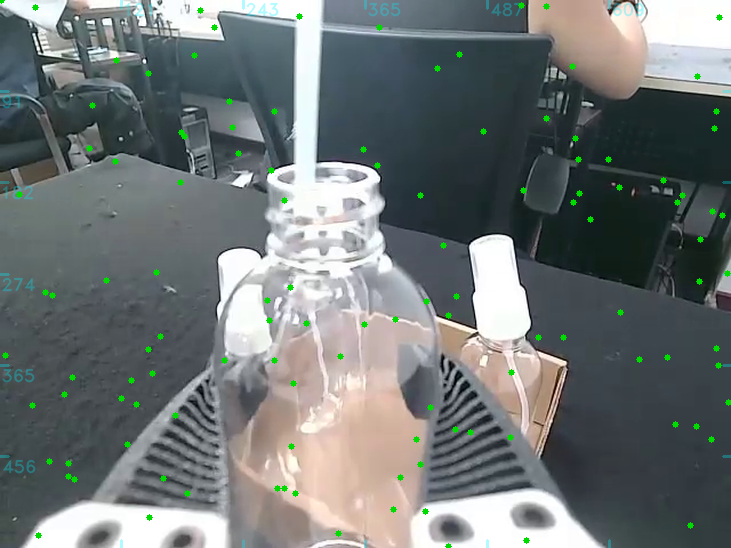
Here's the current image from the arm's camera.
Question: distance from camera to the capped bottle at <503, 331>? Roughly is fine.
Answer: About 23 centimeters.

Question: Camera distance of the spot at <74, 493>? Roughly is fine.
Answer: About 29 centimeters.

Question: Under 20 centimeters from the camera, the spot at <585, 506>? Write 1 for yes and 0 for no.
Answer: 0

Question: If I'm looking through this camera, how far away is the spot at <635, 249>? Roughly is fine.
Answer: About 162 centimeters.

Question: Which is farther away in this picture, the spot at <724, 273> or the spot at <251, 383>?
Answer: The spot at <724, 273>.

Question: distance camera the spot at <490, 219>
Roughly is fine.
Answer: About 73 centimeters.

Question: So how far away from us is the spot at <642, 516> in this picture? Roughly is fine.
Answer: About 27 centimeters.

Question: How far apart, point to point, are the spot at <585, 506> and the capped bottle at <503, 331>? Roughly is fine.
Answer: About 12 centimeters.

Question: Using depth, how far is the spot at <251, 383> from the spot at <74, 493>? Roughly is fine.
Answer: About 25 centimeters.

